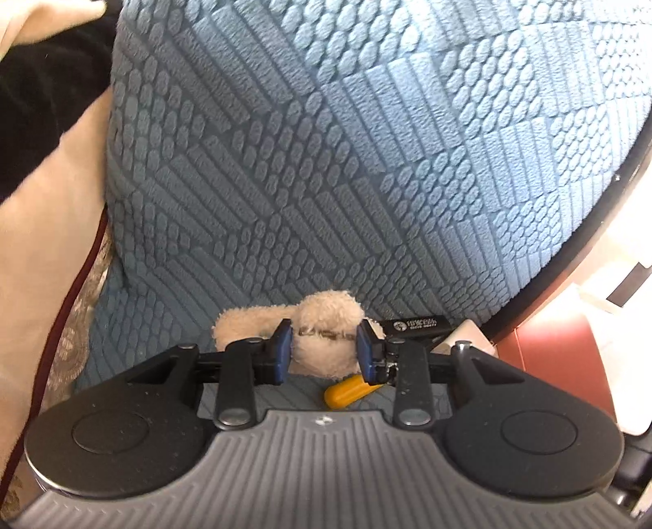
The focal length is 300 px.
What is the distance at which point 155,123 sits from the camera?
13.8 cm

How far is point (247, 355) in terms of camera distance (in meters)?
0.09

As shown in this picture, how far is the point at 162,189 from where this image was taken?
0.17 meters

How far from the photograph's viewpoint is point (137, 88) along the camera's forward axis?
4.77 inches

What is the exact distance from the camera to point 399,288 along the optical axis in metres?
0.25

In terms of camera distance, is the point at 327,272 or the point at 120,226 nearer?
the point at 120,226

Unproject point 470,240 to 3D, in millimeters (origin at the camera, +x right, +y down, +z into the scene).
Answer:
(108, -14, 211)

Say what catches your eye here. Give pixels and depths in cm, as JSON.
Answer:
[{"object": "blue textured cushion", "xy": [326, 143], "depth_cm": 16.2}, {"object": "black stick", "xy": [415, 325], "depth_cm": 27.7}]

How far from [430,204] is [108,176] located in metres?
0.21

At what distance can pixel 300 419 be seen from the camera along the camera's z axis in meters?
0.06

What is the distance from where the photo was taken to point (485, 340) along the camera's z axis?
0.855 feet

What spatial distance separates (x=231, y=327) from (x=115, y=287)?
0.403ft

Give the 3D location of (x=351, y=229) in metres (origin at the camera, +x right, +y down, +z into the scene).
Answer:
(0.017, -0.020, 0.204)

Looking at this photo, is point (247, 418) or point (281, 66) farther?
point (281, 66)

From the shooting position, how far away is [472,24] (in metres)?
0.11

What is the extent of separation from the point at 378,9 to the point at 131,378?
181 millimetres

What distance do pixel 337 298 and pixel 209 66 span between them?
0.14 m
